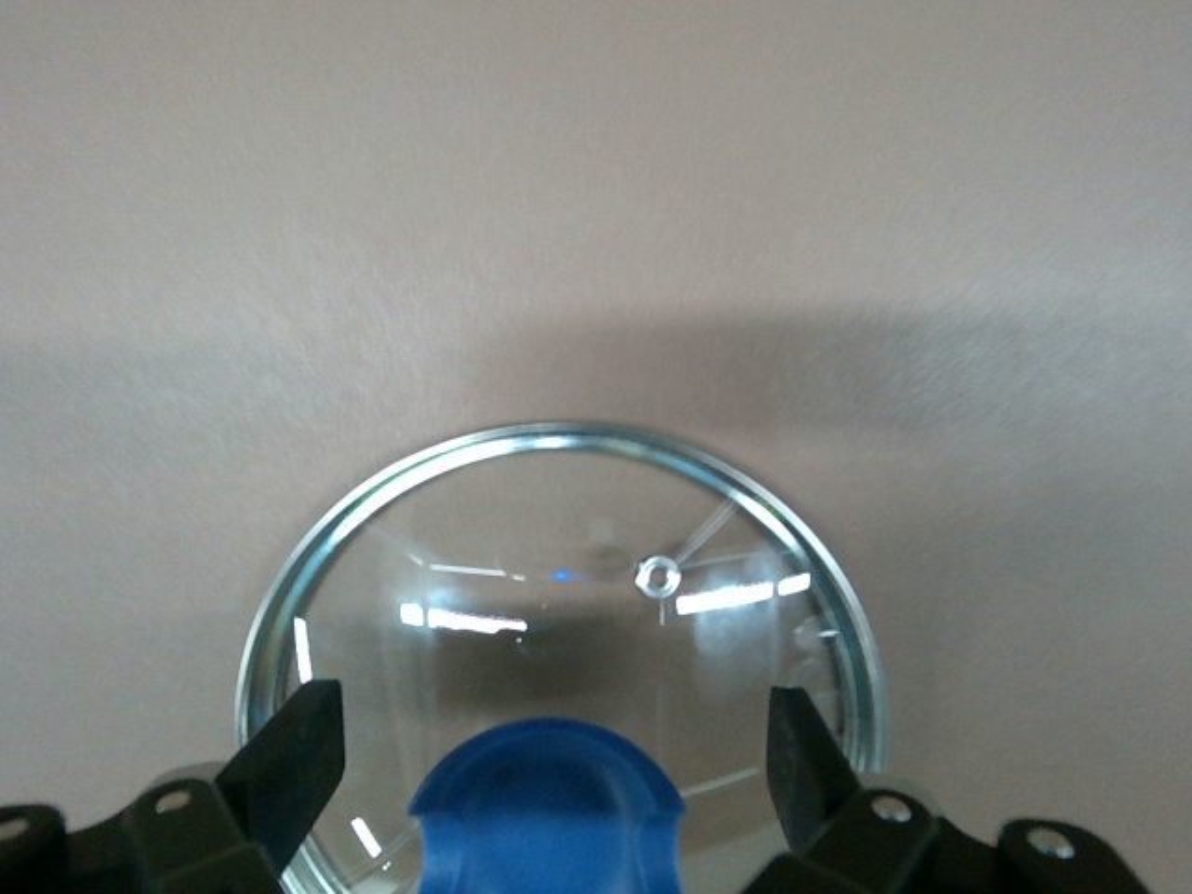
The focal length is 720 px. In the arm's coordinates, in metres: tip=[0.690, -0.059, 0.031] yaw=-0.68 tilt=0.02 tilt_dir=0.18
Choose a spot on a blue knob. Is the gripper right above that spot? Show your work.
Blue knob: at (550, 827)
Where the gripper would land: (556, 727)
Offset right in the image ≈ 0.000 m
Offset up in the image ≈ -0.006 m
Image right, in the arm's axes = (cos(yaw), sin(yaw)) = (cos(-0.68), sin(-0.68)) = (0.778, -0.629)
Image up, in the arm's axes = (-sin(yaw), cos(yaw)) = (0.629, 0.778)
Move = offset right × image right + offset up × image up = 0.000 × (0.778, -0.629) + (-0.006) × (0.629, 0.778) = (-0.004, -0.005) m
Target = tip + move = (0.690, -0.059) + (-0.004, -0.005) = (0.686, -0.064) m
Length of the move = √((-0.004)² + (-0.005)²) = 0.006 m
Lined up (within 0.02 m)? 0.006 < 0.02, so yes
